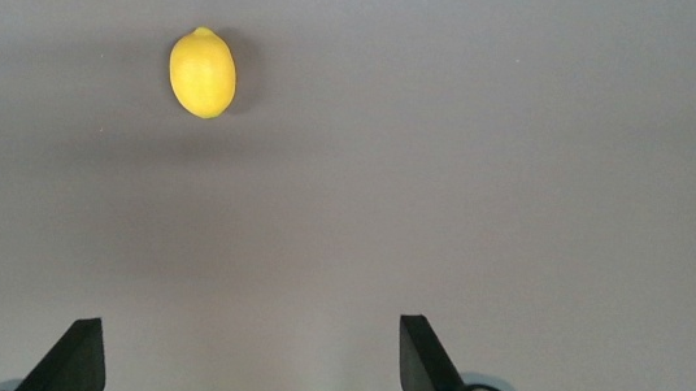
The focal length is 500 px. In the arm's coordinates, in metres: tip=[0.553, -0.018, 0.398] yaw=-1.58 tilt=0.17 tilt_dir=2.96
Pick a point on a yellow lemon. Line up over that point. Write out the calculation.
Yellow lemon: at (201, 68)
Spot straight below the gripper: (282, 92)
Offset right in the image ≈ -0.075 m
Offset up in the image ≈ 0.035 m
Image right, in the arm's axes = (cos(yaw), sin(yaw)) = (cos(-1.58), sin(-1.58)) = (-0.009, -1.000)
Image up, in the arm's axes = (-sin(yaw), cos(yaw)) = (1.000, -0.009)
Move = offset right * image right + offset up * image up = -0.075 * (-0.009, -1.000) + 0.035 * (1.000, -0.009) = (0.036, 0.075) m
New position = tip + move = (0.553, -0.018) + (0.036, 0.075) = (0.589, 0.057) m
Distance to move = sqrt(0.036^2 + 0.075^2) = 0.083 m
Lined up before the move (within 0.02 m)? 0.083 >= 0.02, so no
